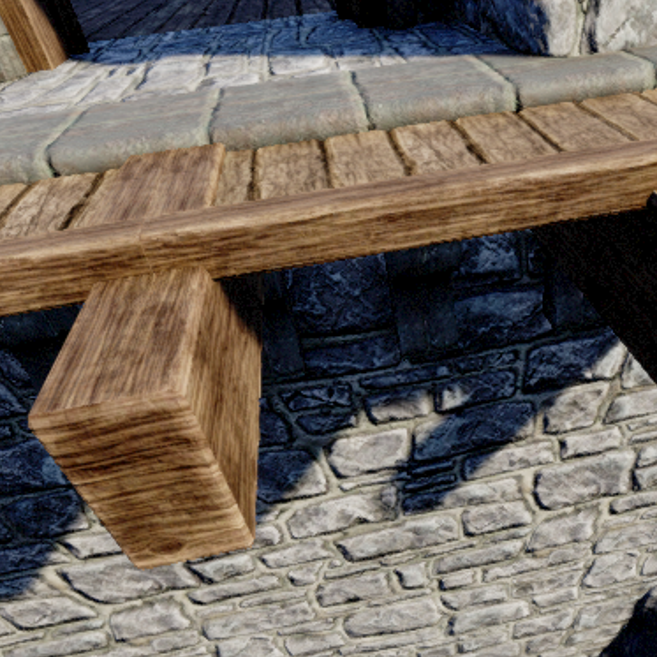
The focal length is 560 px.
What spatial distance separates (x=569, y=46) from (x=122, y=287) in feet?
6.26

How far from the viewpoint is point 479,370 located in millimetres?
3424

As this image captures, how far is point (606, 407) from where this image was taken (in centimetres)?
367

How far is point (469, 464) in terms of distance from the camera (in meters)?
3.88

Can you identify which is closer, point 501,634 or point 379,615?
point 379,615

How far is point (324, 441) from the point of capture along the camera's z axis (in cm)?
367

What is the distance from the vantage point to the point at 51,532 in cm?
395

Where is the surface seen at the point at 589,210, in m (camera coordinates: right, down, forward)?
(0.73, -0.32, 1.51)

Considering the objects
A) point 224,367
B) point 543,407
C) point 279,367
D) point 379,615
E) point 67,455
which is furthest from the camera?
point 379,615

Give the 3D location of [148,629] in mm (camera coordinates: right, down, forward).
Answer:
(-1460, 2509, 4693)

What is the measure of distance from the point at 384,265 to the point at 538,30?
1234 mm

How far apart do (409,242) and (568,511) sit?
146 inches

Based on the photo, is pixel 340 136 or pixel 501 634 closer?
pixel 340 136

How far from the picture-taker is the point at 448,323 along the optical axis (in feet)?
9.77

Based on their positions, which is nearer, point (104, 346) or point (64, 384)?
point (64, 384)

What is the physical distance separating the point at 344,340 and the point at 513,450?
5.18 feet

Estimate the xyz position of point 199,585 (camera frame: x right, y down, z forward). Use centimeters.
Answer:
(-98, 203, 442)

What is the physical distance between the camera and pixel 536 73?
2.11 metres

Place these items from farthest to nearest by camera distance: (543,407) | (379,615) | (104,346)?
(379,615), (543,407), (104,346)

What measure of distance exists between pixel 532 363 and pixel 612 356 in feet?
1.79

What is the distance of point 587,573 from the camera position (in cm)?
484

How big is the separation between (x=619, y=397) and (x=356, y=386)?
1.85 metres

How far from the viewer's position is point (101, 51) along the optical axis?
3.88 meters
